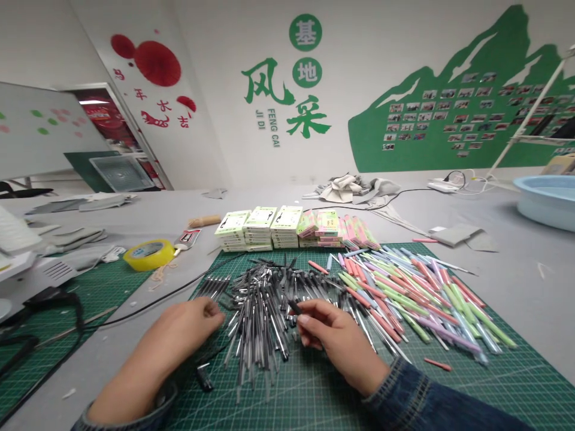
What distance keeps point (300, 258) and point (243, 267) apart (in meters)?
0.16

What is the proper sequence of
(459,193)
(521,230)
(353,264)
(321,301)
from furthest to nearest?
1. (459,193)
2. (521,230)
3. (353,264)
4. (321,301)

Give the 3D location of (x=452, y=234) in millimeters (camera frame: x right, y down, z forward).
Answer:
(518, 80, 535)

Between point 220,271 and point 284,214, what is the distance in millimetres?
274

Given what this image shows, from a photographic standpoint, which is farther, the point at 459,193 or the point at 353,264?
the point at 459,193

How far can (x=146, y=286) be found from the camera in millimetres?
510

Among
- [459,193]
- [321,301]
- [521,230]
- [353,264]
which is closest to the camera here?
[321,301]

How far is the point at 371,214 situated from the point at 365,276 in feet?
1.25

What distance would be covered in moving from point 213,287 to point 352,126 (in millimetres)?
3149

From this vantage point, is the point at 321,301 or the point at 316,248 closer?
the point at 321,301

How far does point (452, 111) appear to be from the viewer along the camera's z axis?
2.33m

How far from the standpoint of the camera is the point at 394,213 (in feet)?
2.36

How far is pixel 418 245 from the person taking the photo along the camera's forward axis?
524 millimetres

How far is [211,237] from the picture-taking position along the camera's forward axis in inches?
27.70

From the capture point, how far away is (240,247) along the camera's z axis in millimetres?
579

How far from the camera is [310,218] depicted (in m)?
0.57

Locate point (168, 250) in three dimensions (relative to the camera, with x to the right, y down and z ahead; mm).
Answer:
(-361, 142, 602)

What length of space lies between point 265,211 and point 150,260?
372 millimetres

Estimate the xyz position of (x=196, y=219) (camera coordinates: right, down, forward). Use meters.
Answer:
(-0.366, 0.020, 0.792)

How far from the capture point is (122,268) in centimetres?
60.7

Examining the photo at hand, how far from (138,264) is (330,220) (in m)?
0.57

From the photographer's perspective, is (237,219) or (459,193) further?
(459,193)

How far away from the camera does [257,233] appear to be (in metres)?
0.54
